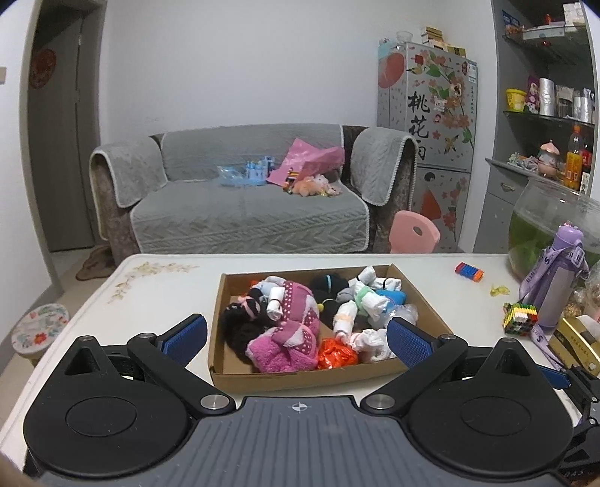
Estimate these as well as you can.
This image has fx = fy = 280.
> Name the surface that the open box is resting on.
It is resting on a white tabletop.
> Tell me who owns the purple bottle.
Can't tell from the photo.
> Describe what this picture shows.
A black gripper faces a white table holding an open cardboard box of bundled socks or cloth items, with a grey sofa and a floral-decorated fridge behind it in a living room.
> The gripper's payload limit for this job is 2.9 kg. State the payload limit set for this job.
The payload limit is 2.9 kg.
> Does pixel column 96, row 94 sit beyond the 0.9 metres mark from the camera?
yes
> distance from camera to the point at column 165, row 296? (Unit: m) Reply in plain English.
Approximately 0.50 metres.
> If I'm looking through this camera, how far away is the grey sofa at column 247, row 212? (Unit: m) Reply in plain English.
The grey sofa at column 247, row 212 sits about 1.26 metres away.
